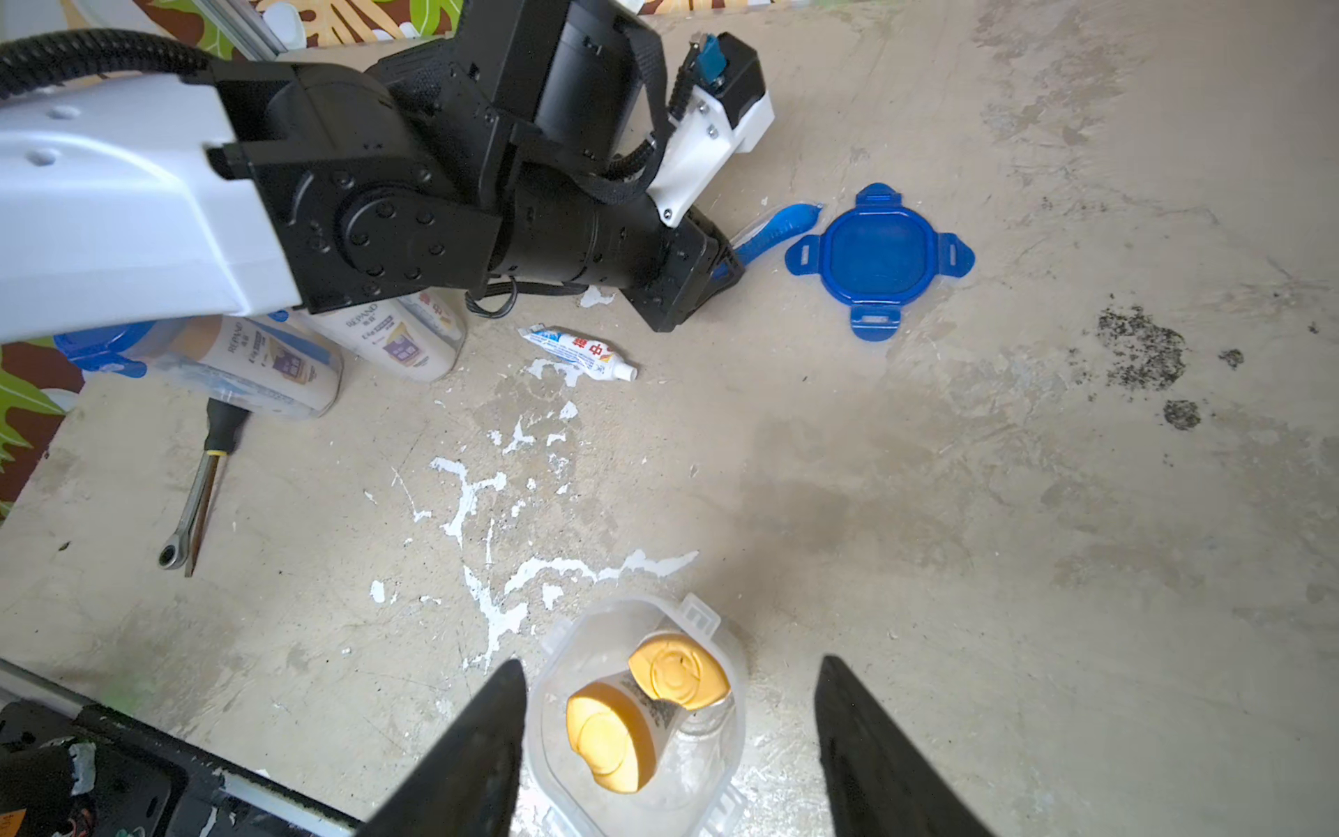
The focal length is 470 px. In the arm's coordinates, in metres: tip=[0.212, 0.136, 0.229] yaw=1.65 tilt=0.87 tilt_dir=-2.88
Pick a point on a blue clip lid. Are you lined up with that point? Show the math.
Blue clip lid: pixel (876, 257)
Where the gripper would land, going straight down: (722, 656)
Offset right in the picture ~ 0.114 m
Offset up in the picture ~ 0.251 m
Picture right, in the arm's axes = (cos(yaw), sin(yaw)) = (cos(1.65), sin(1.65)) = (-0.079, 0.997)
Picture up, in the arm's axes = (-sin(yaw), cos(yaw)) = (-0.997, -0.079)
Move = offset right * picture right + offset up * picture up = 0.114 * (-0.079, 0.997) + 0.251 * (-0.997, -0.079) = (-0.259, 0.094) m
Goal = tip + move = (0.212, 0.136) + (-0.259, 0.094) = (-0.047, 0.230) m
Length of the move = sqrt((-0.259)**2 + 0.094**2) = 0.276 m
Lined up (within 0.02 m)? 0.276 >= 0.02, so no
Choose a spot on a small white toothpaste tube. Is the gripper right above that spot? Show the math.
Small white toothpaste tube: pixel (588, 353)
Where the gripper would land, going straight down: (722, 656)
Offset right in the picture ~ -0.110 m
Offset up in the picture ~ 0.195 m
Picture right, in the arm's axes = (cos(yaw), sin(yaw)) = (cos(1.65), sin(1.65)) = (-0.079, 0.997)
Picture up, in the arm's axes = (-sin(yaw), cos(yaw)) = (-0.997, -0.079)
Move = offset right * picture right + offset up * picture up = -0.110 * (-0.079, 0.997) + 0.195 * (-0.997, -0.079) = (-0.186, -0.125) m
Goal = tip + move = (0.212, 0.136) + (-0.186, -0.125) = (0.026, 0.011) m
Length of the move = sqrt((-0.186)**2 + (-0.125)**2) = 0.224 m
Lined up (within 0.02 m)? 0.224 >= 0.02, so no
